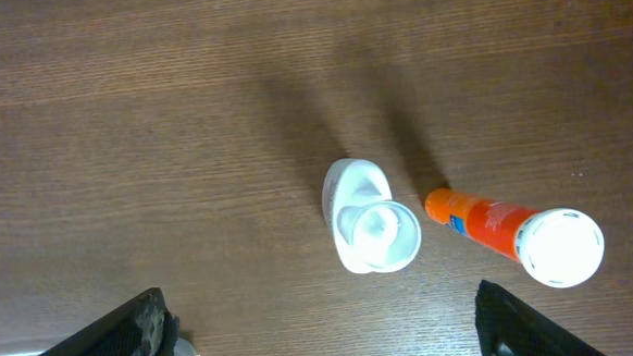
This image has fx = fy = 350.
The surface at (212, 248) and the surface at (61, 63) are 186 millimeters apart.
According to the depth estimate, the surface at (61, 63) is 266 millimeters from the camera.
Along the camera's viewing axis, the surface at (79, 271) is 278 millimeters out.
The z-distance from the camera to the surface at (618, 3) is 283 millimeters.
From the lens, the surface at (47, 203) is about 273 millimeters away.
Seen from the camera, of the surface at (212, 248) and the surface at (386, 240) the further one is the surface at (212, 248).
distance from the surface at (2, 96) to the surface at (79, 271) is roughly 150 millimeters
